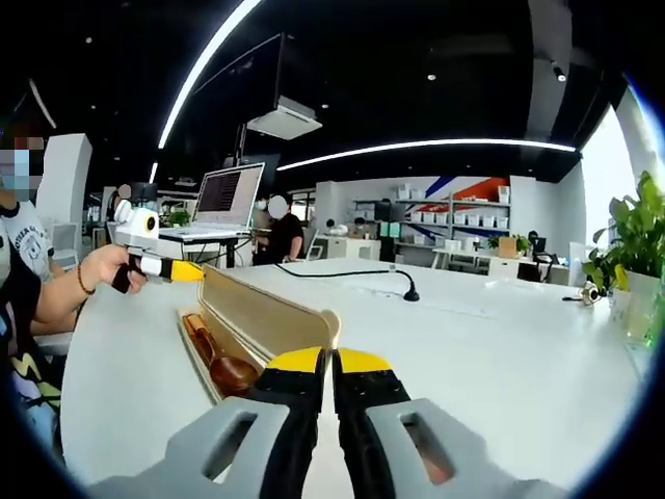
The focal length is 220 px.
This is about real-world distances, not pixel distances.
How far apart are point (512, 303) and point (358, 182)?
591.5cm

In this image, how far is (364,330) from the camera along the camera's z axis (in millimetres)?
303

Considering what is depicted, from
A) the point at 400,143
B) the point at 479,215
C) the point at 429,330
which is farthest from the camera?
the point at 479,215

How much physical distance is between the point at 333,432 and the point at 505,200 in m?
5.233

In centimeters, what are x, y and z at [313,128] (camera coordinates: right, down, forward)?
(-26.7, -192.3, 311.5)

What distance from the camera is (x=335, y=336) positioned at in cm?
12.3

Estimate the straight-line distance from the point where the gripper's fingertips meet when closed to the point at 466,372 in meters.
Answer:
0.167

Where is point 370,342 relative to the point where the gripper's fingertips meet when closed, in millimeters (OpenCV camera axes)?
(42, 68, 138)

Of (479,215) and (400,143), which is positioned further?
(479,215)

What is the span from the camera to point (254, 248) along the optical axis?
7.549 ft

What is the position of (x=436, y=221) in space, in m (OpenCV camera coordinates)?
(2.441, -0.615, 4.560)

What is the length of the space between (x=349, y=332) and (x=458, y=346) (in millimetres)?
158

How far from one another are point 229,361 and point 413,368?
0.612ft

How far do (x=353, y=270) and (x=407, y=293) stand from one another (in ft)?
1.163

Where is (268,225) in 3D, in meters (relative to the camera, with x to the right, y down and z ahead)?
(-0.635, -0.246, 2.198)

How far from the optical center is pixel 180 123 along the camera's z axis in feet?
8.546

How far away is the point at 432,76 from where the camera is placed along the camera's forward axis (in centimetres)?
155.3

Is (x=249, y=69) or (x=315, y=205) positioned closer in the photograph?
(x=249, y=69)

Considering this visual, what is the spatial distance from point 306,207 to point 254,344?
19.940 feet

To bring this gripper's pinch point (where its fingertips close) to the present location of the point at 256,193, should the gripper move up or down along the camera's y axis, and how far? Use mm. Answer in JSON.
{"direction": "up", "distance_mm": 234}

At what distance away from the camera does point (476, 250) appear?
250.9cm

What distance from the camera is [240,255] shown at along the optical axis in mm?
2067

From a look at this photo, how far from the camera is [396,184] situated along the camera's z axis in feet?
17.773

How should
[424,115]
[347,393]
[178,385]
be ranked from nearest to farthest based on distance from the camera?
[347,393]
[178,385]
[424,115]

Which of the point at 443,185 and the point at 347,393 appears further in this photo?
the point at 443,185

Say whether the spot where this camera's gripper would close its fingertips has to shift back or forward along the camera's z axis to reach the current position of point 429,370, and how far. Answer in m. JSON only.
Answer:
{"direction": "forward", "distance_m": 0.066}

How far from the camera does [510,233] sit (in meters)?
3.430
